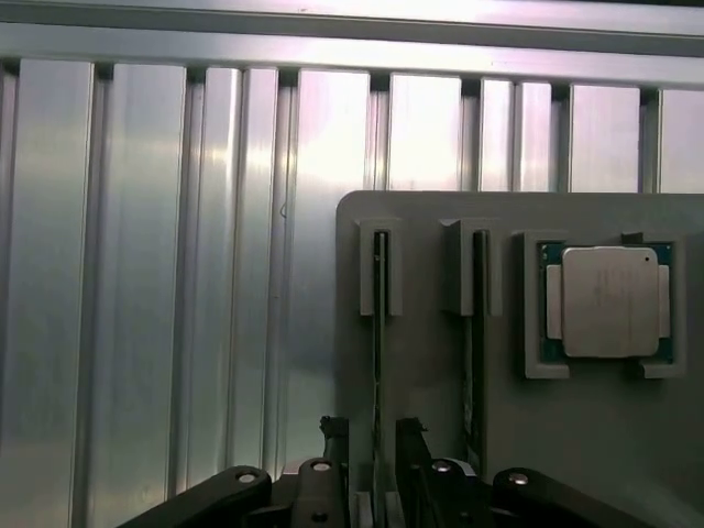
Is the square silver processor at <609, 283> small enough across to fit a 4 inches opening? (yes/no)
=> Yes.
